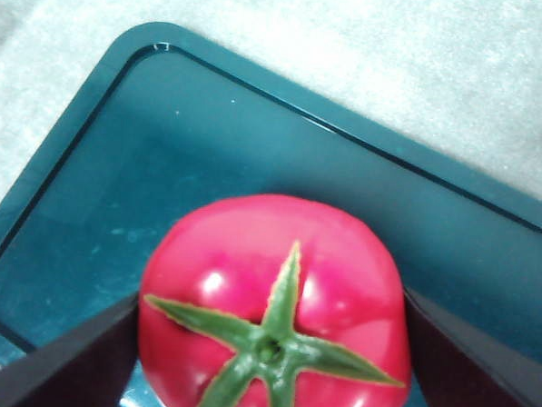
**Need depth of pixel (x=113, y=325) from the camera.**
about 10.1 centimeters

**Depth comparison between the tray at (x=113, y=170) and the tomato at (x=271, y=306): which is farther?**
the tray

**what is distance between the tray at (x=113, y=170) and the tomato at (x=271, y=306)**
about 11.8 centimeters

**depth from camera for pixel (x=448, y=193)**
about 16.4 centimeters

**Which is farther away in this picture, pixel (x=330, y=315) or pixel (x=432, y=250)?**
pixel (x=432, y=250)

